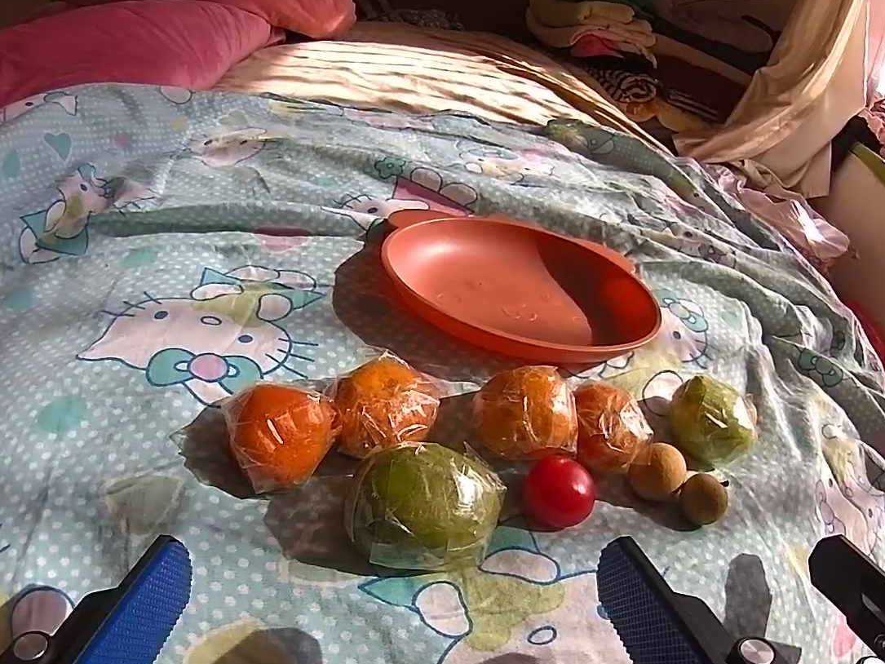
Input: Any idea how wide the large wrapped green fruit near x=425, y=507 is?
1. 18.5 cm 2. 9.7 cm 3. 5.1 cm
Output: 3. 5.1 cm
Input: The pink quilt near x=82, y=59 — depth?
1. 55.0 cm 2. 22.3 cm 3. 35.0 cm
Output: 3. 35.0 cm
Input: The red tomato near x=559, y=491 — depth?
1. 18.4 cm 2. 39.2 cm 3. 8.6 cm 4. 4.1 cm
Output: 1. 18.4 cm
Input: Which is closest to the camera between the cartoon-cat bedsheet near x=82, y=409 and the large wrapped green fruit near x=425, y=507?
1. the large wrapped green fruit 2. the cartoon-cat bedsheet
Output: 1. the large wrapped green fruit
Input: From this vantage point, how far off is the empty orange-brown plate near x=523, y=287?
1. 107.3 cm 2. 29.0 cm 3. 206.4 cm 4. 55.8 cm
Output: 2. 29.0 cm
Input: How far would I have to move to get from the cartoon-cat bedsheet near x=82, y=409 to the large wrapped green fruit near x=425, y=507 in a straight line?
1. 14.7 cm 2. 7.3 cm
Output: 1. 14.7 cm
